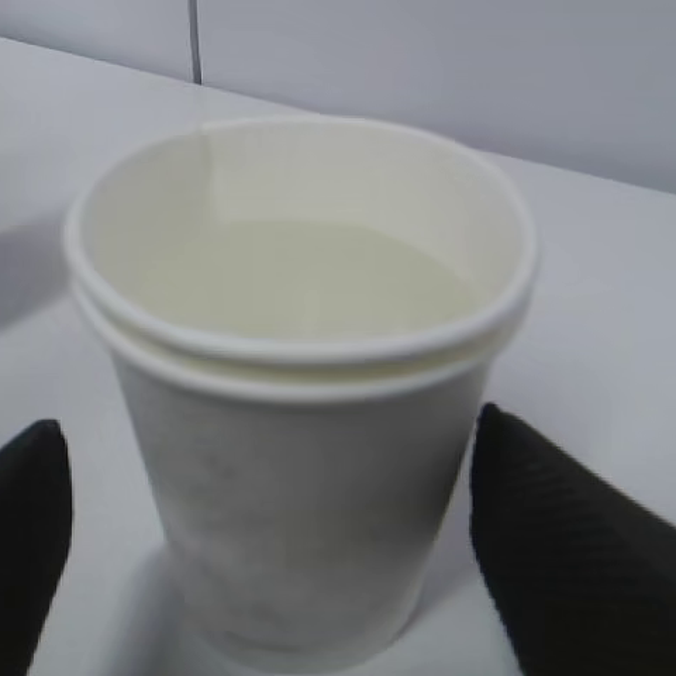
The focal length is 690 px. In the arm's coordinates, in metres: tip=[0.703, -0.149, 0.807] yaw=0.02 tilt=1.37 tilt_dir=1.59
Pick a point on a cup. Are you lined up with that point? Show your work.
Cup: at (303, 395)
Spot straight below the gripper: (268, 602)
Offset right in the image ≈ 0.003 m
Offset up in the image ≈ -0.022 m, ignoring height (the point only appears above the landing spot because of the viewpoint)
Image right, in the arm's axes = (cos(yaw), sin(yaw)) = (cos(0.02), sin(0.02)) = (1.000, 0.020)
Image up, in the arm's axes = (-sin(yaw), cos(yaw)) = (-0.020, 1.000)
Move = offset right × image right + offset up × image up = 0.003 × (1.000, 0.020) + (-0.022) × (-0.020, 1.000) = (0.003, -0.022) m
Target = tip + move = (0.703, -0.149) + (0.003, -0.022) = (0.706, -0.171) m
Distance to move = √(0.003² + (-0.022)²) = 0.022 m
Lined up (within 0.02 m)? 0.022 ≥ 0.02, so no
